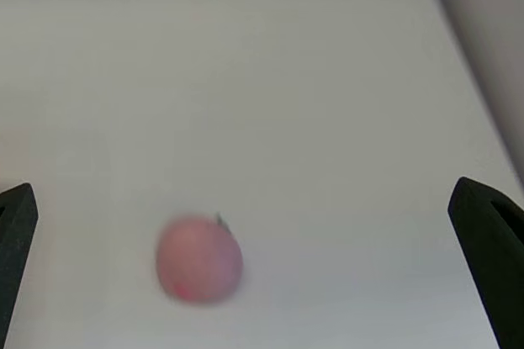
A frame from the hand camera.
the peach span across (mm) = 65
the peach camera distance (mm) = 378
